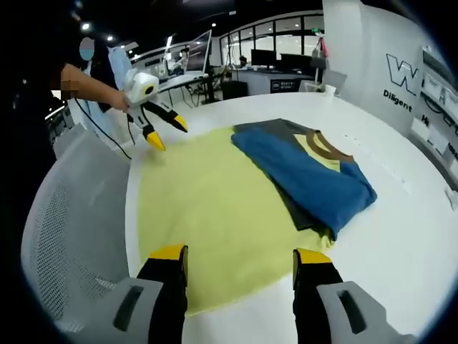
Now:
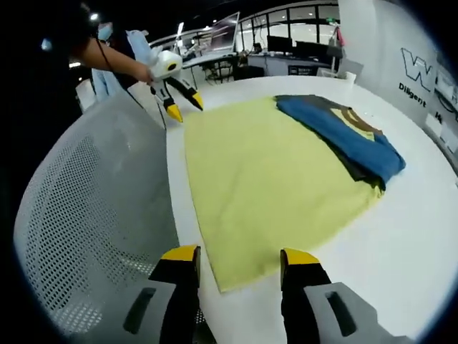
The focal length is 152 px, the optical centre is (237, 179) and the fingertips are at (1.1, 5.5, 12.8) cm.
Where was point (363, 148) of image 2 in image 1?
[318, 187]
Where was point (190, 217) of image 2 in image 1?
[137, 257]
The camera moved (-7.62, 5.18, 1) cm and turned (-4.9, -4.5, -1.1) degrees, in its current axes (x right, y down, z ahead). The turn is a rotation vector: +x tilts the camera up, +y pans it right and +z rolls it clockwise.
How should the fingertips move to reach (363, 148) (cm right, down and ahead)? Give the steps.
Same point in image 1: (318, 187)
Lens distortion: too large to triangulate
Depth ≈ 19.7 cm
Right of the camera ≈ 22.3 cm
Down from the camera ≈ -5.5 cm
From the fingertips = (right, down, depth) - fingertips = (22.3, -5.5, 19.7) - (1.1, 5.5, 12.8) = (21.2, -11.0, 6.9) cm
If I closed now, would that point be between the fingertips? no
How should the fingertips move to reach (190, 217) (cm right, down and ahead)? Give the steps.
Same point in image 1: (137, 257)
Lens distortion: too large to triangulate
Depth ≈ 16.8 cm
Right of the camera ≈ -5.5 cm
Down from the camera ≈ 4.5 cm
From the fingertips = (right, down, depth) - fingertips = (-5.5, 4.5, 16.8) - (1.1, 5.5, 12.8) = (-6.6, -1.0, 4.0) cm
If I closed now, would that point be between the fingertips? no
